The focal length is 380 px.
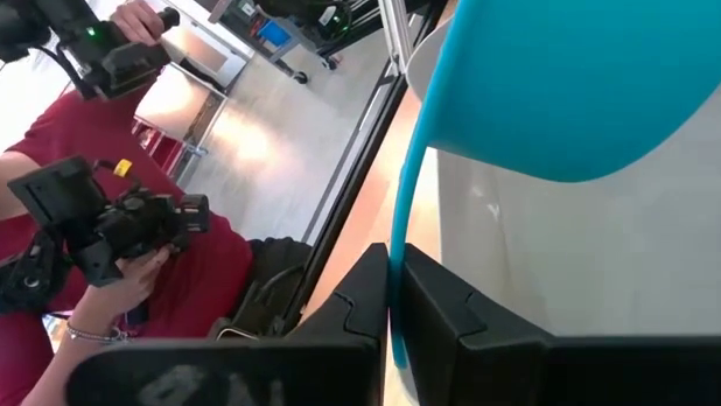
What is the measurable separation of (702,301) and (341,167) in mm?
2010

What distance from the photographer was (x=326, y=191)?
209.7 centimetres

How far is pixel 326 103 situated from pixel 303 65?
0.807m

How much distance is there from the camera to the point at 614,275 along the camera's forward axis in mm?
154

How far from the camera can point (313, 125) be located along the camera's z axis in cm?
272.1

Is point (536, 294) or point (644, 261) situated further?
point (536, 294)

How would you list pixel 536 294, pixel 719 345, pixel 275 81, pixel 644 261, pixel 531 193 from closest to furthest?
pixel 719 345
pixel 644 261
pixel 536 294
pixel 531 193
pixel 275 81

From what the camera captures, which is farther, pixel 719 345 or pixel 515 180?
pixel 515 180

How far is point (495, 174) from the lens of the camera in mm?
228

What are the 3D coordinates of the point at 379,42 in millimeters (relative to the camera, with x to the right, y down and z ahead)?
(127, -1070, 2510)

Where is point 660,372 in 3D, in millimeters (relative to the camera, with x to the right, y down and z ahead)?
(28, 16, 35)

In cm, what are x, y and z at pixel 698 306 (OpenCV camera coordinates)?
(11.6, 3.5, 12.9)

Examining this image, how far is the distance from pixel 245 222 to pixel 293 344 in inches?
116.24

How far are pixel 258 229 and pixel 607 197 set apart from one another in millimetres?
2589

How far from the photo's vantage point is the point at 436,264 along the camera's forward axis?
0.296 ft

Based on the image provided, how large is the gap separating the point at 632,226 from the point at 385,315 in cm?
14.3

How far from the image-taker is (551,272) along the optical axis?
0.573 ft

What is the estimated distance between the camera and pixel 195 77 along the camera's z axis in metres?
4.044

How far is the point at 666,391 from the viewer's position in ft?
0.116

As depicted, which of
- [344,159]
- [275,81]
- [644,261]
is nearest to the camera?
[644,261]

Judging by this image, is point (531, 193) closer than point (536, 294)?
No

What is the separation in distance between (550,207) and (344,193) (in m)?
0.214

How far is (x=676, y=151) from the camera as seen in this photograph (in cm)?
15.7
